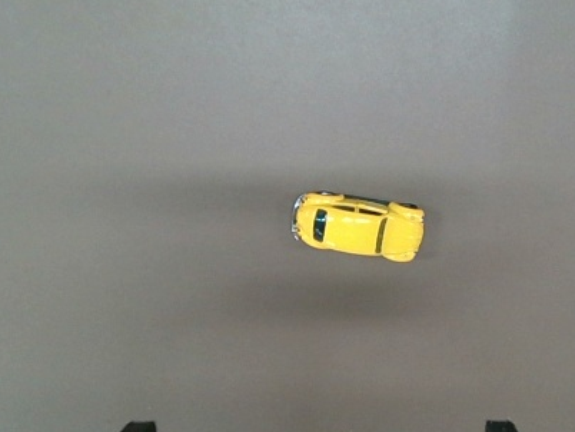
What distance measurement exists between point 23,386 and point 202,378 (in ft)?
0.535

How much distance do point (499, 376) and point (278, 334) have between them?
0.685 feet

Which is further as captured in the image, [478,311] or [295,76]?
[478,311]

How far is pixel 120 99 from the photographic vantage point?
466 mm

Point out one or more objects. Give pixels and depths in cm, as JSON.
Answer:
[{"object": "car", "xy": [356, 228], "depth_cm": 43.9}]

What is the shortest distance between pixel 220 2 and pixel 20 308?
316 millimetres

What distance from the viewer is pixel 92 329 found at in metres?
0.515

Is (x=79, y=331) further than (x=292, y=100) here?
Yes

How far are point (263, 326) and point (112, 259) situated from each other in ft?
0.468

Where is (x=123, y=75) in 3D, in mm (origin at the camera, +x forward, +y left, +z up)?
(461, 129, 112)

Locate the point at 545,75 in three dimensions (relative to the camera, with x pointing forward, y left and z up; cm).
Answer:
(42.8, -20.9, 11.5)

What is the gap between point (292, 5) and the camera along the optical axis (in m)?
0.436

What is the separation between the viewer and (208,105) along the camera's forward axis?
1.510 ft

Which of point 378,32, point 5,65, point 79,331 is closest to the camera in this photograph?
point 378,32

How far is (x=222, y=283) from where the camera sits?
1.622ft

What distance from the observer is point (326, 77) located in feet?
1.465

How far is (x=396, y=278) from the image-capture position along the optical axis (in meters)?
0.479

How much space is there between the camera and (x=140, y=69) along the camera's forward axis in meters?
0.459
